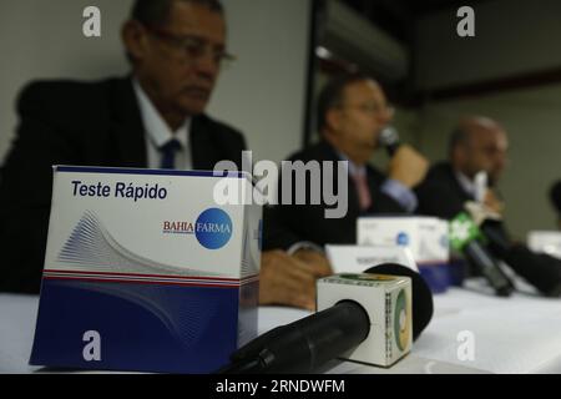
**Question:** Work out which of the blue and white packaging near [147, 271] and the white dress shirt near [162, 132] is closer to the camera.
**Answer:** the blue and white packaging

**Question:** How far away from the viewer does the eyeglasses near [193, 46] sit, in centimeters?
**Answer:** roughly 92.8 centimeters

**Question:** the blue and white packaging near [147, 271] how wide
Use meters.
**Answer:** roughly 0.184 meters

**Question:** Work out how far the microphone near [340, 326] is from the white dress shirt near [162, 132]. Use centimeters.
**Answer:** roughly 57.2 centimeters

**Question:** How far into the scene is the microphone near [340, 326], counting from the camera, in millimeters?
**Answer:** roughly 469 millimeters

